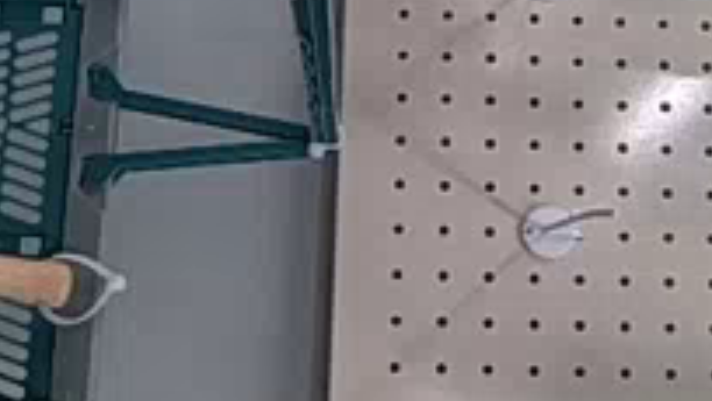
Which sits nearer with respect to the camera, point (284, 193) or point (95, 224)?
point (95, 224)

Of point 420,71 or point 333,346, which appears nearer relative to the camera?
point 333,346

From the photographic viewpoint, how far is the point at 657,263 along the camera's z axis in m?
0.476

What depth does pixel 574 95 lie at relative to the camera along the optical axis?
1.638ft

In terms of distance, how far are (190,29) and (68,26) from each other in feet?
0.532

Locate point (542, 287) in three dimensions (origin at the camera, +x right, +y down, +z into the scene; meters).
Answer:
(0.118, 0.056, 0.473)

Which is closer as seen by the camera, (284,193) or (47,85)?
(47,85)

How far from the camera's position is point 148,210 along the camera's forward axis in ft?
1.691

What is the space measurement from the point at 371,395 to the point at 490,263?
0.112 metres

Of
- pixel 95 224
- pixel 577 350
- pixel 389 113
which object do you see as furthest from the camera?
pixel 389 113

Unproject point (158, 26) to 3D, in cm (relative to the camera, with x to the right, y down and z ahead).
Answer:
(-13.8, -12.2, 54.4)

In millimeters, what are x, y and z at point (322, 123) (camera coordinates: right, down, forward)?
(-14, -33, 337)

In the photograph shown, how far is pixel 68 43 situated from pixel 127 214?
6.21 inches

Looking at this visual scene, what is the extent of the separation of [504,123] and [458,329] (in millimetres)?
138

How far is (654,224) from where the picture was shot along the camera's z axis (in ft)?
1.579

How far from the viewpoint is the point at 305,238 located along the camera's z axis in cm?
50.9

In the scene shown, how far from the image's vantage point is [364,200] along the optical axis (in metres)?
0.486

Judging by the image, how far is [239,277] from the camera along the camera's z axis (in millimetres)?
505

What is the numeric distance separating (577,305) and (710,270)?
0.090 meters

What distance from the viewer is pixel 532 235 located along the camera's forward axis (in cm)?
47.8

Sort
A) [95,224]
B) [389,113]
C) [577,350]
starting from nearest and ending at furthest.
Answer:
[95,224] < [577,350] < [389,113]

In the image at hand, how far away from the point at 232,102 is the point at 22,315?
0.223 metres

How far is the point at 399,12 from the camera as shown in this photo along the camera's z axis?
0.512m
